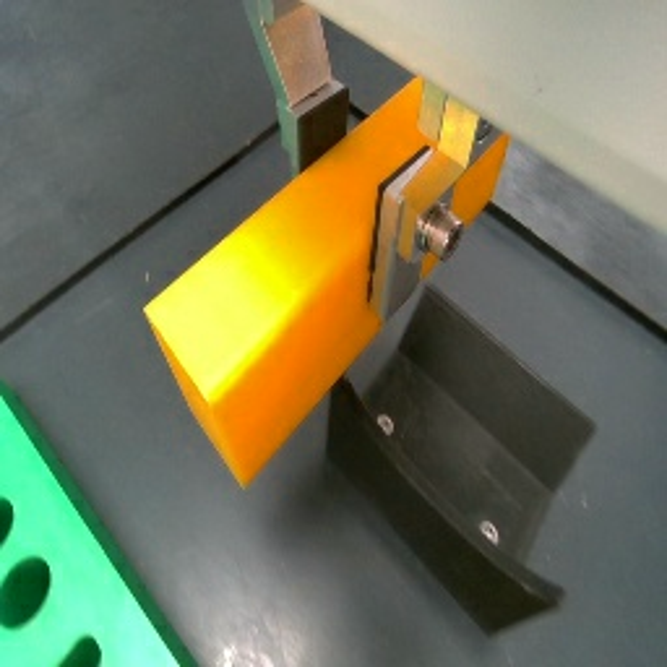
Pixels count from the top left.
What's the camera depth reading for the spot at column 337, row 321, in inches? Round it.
Roughly 5 inches.
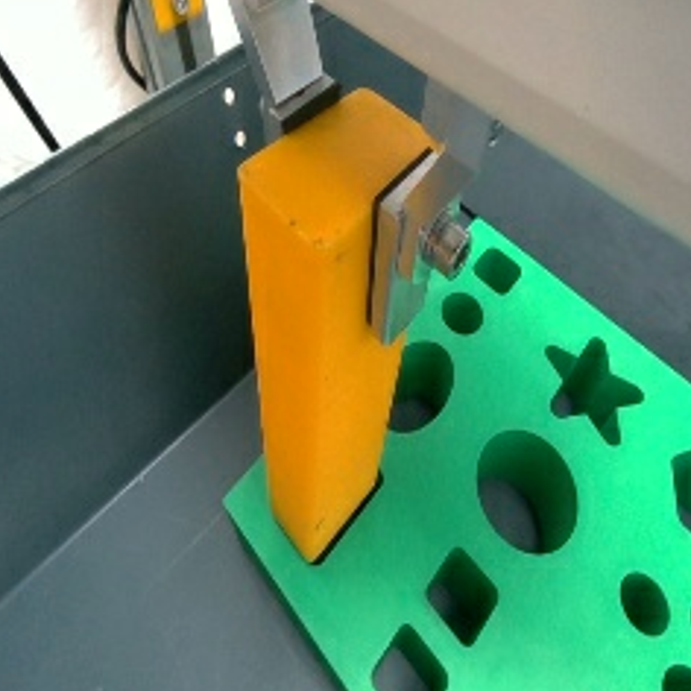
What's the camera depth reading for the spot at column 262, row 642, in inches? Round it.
Roughly 10 inches.
